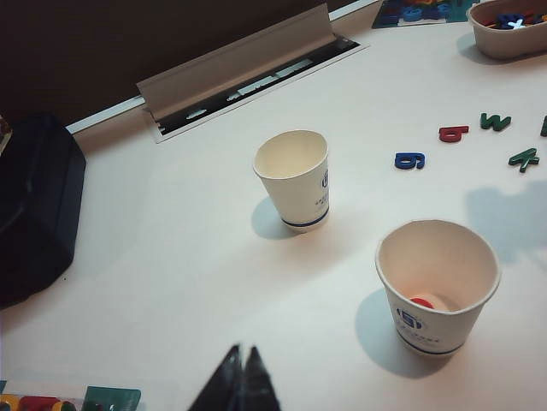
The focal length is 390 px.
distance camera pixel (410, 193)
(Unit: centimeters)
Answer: 40.7 cm
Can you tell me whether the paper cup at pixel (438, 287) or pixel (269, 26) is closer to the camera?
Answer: The paper cup at pixel (438, 287)
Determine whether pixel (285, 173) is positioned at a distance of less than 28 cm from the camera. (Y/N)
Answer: N
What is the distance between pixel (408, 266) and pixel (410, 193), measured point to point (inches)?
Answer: 5.3 in
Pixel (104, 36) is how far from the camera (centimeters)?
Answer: 61.2 cm
